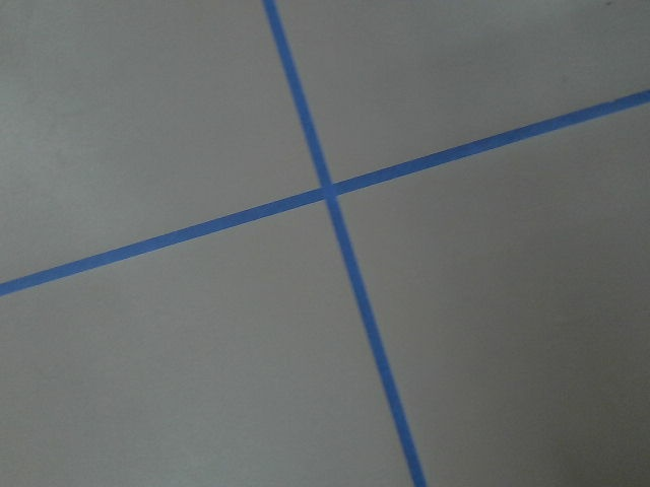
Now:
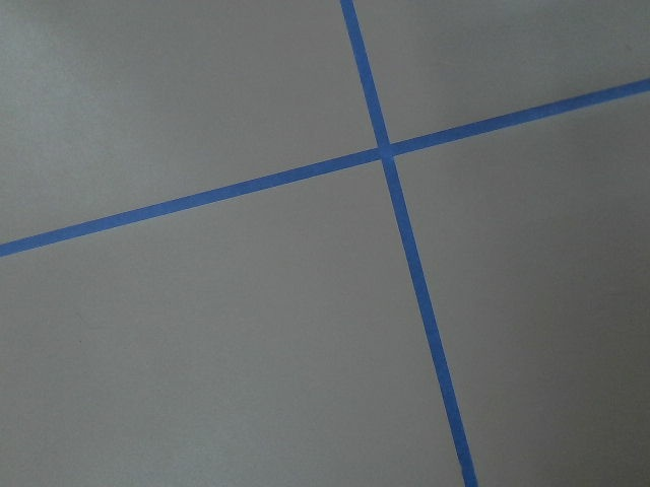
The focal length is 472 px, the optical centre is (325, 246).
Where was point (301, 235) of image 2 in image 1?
[249, 278]
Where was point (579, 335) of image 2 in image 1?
[527, 366]
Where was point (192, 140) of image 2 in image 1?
[137, 187]
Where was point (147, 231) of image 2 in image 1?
[97, 280]
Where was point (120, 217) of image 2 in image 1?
[69, 267]
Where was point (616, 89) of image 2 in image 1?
[555, 120]
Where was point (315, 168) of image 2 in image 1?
[260, 211]
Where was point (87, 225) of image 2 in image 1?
[37, 276]
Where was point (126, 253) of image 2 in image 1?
[77, 302]
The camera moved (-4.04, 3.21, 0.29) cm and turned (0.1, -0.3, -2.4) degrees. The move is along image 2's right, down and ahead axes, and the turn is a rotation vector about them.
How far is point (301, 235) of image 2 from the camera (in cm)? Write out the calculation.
Match in image 1: (249, 278)
Lens distortion: small
Corrected for the turn = (249, 278) rotated by (-0.1, 0.3, 2.4) degrees = (250, 276)
Parallax in x = 250 - 301 = -51 px
Pixels from centre = 250 - 325 = -75 px
Depth = (focal length * move right - pixels from centre * move ahead) / parallax = (472 * (-4.04) - (-75) * 0.29) / (-51) = (-1906.88 - (-21.75)) / (-51) = -1885.13 / (-51) = 37.0 cm
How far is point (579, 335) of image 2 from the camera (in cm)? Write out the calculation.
Match in image 1: (527, 366)
Lens distortion: small
Corrected for the turn = (527, 366) rotated by (-0.1, 0.3, 2.4) degrees = (525, 376)
Parallax in x = 525 - 579 = -54 px
Pixels from centre = 525 - 325 = 200 px
Depth = (focal length * move right - pixels from centre * move ahead) / parallax = (472 * (-4.04) - 200 * 0.29) / (-54) = (-1906.88 - 58) / (-54) = -1964.88 / (-54) = 36.4 cm
